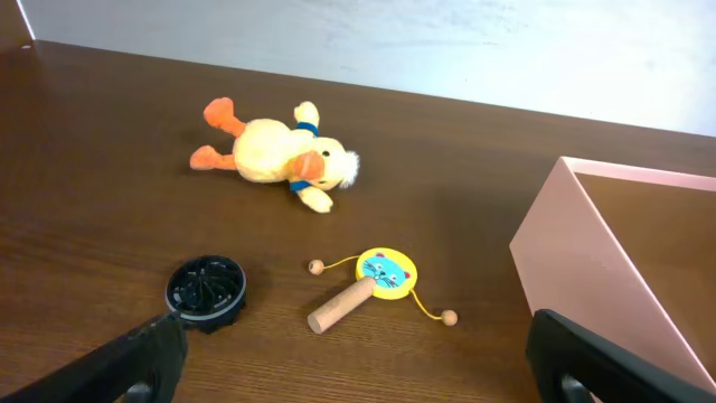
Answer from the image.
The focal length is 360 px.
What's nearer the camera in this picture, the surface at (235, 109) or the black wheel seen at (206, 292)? The black wheel seen at (206, 292) is closer to the camera.
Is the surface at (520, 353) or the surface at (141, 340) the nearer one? It's the surface at (141, 340).
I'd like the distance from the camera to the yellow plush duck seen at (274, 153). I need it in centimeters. Estimated at 33.5 centimeters.
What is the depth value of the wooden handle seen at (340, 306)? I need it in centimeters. 25.4 centimeters or so.
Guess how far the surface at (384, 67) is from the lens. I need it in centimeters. Somewhere near 58.0 centimeters.
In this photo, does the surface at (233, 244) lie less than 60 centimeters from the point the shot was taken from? Yes.
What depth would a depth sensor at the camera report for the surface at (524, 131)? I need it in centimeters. Somewhere near 53.9 centimeters.
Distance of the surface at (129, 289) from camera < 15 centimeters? No.
